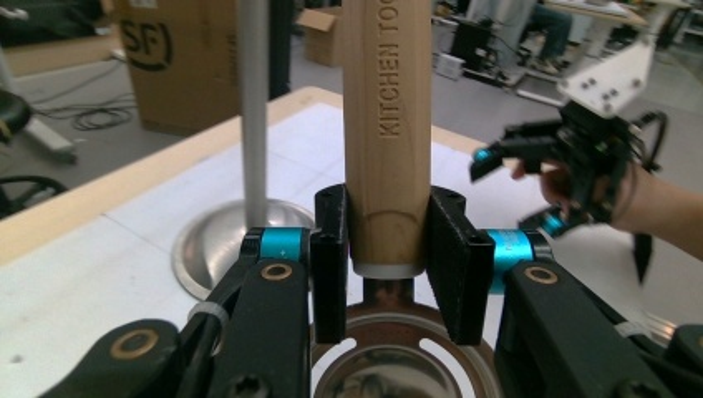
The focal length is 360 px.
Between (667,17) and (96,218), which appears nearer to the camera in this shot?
(96,218)

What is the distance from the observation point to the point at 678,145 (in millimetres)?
2510

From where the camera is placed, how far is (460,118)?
7.662 feet

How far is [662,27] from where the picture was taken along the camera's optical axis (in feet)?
12.494

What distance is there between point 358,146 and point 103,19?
9.764 feet

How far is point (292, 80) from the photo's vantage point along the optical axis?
253.1 cm

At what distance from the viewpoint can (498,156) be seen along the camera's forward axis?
1.177 feet

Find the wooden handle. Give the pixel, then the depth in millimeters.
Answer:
(385, 125), 86 millimeters

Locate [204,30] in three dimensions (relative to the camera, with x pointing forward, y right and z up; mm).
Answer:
(1404, -577, 661)

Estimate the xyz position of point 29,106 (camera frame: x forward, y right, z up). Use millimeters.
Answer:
(910, -822, 235)

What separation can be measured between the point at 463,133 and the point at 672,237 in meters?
1.905

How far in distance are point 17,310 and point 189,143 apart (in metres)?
0.293

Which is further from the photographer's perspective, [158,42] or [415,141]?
[158,42]

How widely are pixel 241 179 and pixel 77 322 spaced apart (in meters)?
0.213

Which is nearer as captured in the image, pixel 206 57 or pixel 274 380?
pixel 274 380

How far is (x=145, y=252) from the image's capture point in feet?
1.055

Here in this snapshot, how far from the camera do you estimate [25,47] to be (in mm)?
1992

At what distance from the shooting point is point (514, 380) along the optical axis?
0.067m
